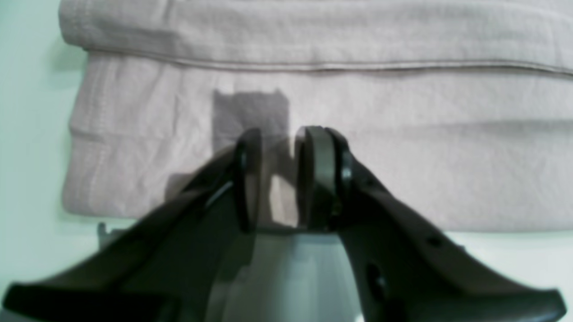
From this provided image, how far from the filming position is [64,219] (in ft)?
0.452

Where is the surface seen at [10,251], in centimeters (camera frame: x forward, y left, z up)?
(13.8, 15.7, -5.1)

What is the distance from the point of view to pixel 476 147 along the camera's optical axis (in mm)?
126

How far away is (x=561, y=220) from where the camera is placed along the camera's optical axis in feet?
0.411

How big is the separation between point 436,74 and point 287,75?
0.265ft

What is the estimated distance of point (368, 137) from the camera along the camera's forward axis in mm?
127

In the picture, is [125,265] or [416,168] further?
[416,168]

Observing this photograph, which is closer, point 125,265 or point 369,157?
point 125,265

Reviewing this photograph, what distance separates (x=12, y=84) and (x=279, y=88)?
161mm

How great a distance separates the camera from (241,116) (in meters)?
0.130

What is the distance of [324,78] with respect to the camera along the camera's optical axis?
13.2 centimetres

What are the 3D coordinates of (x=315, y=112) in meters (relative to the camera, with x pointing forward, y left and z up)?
(0.130, -0.015, 0.026)

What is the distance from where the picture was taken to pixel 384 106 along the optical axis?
0.130 metres

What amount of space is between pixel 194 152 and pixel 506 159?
0.535ft

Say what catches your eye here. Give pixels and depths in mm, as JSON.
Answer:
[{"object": "T-shirt", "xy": [313, 102], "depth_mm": 131}]

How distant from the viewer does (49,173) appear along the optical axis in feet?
0.462

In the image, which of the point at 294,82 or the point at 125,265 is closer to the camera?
the point at 125,265

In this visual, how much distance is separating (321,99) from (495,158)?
0.096m
